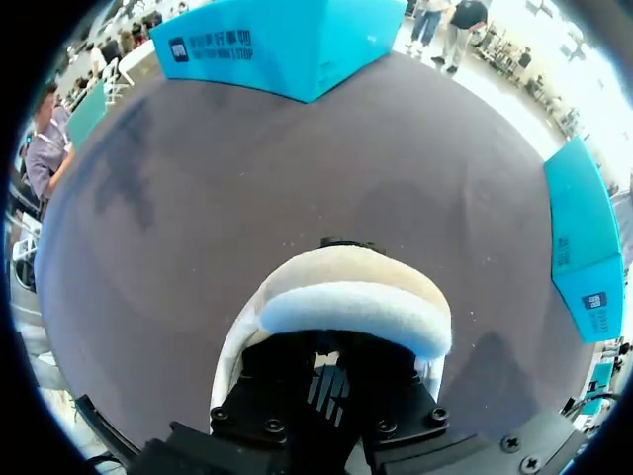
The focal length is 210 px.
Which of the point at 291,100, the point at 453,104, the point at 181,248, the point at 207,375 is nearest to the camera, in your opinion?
the point at 207,375

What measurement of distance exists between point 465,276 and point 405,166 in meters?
0.118

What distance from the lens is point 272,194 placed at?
16.2 cm

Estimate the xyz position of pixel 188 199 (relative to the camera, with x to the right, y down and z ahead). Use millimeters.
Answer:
(-128, -40, 154)

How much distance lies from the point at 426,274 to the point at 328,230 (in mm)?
87

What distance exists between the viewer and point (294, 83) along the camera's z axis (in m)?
0.177

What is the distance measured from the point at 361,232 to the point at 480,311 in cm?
13.6

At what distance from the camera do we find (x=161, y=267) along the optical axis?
135 mm

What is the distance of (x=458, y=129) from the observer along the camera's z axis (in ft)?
0.714

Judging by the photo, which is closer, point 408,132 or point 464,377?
point 464,377

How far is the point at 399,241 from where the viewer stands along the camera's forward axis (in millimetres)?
160

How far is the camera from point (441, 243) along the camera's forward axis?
16.4 cm

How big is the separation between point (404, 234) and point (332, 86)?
0.665ft

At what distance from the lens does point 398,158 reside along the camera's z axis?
18.5 cm

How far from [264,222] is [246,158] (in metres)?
0.068

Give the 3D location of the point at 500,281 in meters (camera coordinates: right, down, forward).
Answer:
(0.177, 0.040, 0.160)

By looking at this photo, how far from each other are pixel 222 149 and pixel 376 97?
0.195 meters

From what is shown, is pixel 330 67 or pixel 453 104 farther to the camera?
pixel 453 104

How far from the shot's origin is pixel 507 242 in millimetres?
174

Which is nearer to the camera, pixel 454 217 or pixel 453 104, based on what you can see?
pixel 454 217

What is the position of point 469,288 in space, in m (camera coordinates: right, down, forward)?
(0.126, 0.041, 0.155)

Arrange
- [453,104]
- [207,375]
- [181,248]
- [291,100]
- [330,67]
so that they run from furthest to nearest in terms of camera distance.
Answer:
1. [453,104]
2. [291,100]
3. [330,67]
4. [181,248]
5. [207,375]

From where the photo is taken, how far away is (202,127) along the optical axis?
17.9cm
